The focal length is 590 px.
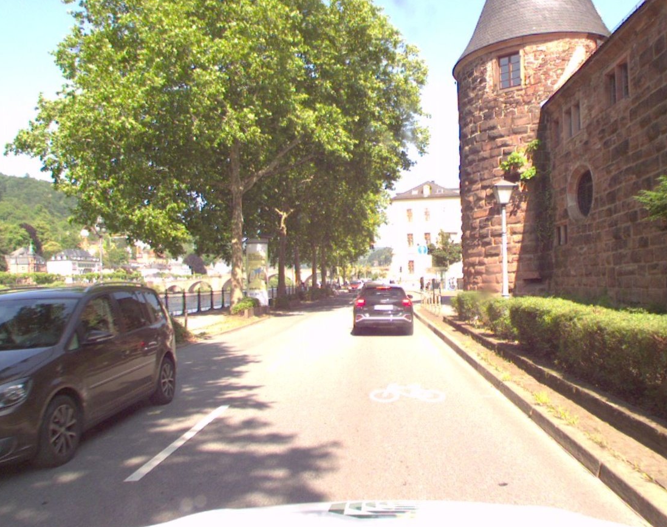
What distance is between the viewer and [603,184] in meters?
19.4

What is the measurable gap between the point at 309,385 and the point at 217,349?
6.77m

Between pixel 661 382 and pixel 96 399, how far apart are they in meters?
5.31

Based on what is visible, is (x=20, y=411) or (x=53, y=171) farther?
(x=53, y=171)

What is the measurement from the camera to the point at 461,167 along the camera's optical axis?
94.4 feet

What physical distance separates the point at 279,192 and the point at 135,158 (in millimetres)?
18393

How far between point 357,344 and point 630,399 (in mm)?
9380

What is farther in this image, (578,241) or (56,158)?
(56,158)

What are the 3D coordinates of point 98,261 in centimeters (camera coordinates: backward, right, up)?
(-2070, -802, 7)

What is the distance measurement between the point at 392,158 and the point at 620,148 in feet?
42.9

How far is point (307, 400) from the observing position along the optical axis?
7.59 m

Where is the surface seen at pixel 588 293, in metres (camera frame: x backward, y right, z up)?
(-20.80, 9.25, -1.08)

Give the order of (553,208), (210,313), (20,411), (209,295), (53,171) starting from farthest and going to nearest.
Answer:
1. (209,295)
2. (210,313)
3. (53,171)
4. (553,208)
5. (20,411)

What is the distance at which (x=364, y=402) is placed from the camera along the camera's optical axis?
7589mm

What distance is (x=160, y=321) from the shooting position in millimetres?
8256

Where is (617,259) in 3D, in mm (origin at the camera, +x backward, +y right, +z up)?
(-18416, 9138, 134)

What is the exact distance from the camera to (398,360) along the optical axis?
1182 cm

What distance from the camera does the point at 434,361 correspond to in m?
11.3

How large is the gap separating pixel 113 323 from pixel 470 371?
5.78 metres

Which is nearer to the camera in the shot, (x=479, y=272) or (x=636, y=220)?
(x=636, y=220)

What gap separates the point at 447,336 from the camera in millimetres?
14834

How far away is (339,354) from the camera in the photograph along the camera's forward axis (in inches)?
503

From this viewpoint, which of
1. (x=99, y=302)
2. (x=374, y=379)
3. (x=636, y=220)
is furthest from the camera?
(x=636, y=220)
